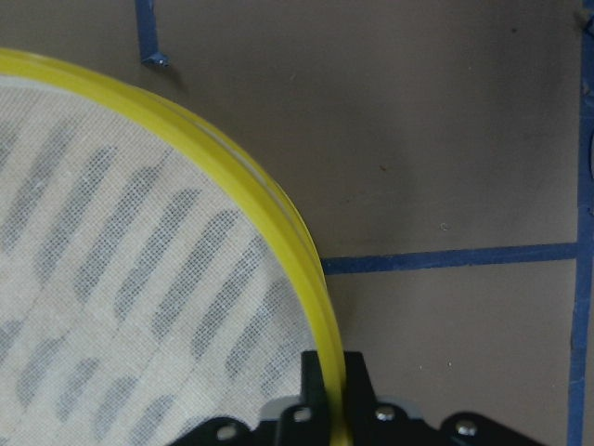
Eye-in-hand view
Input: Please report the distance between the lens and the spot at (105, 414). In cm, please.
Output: 17
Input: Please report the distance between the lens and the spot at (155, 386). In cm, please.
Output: 17
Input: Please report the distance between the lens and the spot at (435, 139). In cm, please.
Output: 24
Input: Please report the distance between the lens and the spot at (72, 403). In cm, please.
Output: 17
